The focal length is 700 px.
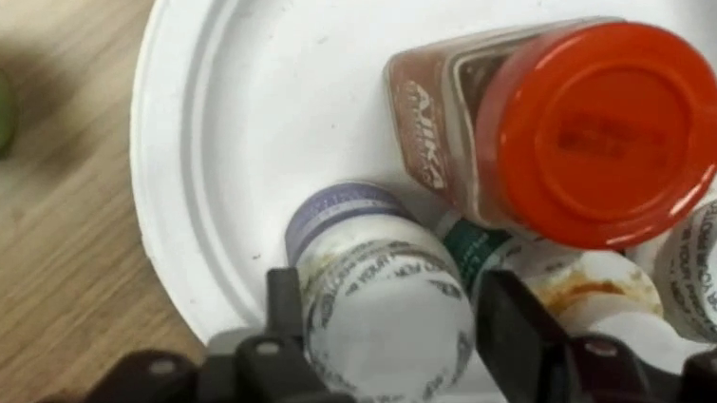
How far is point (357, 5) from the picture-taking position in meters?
0.228

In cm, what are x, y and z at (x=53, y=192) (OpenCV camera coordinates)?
(-10.4, -0.3, 22.7)

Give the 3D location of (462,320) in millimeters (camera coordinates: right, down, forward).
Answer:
(24, 28, 167)

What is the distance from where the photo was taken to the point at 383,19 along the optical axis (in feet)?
0.756

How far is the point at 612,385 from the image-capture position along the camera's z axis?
0.390ft

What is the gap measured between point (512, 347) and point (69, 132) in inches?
6.17

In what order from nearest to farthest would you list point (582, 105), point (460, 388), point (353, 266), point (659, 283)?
point (582, 105) < point (353, 266) < point (659, 283) < point (460, 388)

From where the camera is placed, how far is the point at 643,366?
0.135 meters

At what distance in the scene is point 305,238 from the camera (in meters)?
0.198

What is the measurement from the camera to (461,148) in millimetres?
157

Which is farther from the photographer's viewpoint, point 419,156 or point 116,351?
point 116,351

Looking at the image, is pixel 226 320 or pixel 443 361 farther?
pixel 226 320

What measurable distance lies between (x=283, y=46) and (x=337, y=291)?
0.099m

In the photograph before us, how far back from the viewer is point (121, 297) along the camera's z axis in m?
0.238

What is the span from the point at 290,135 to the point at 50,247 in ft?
0.301

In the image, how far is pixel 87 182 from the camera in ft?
0.749
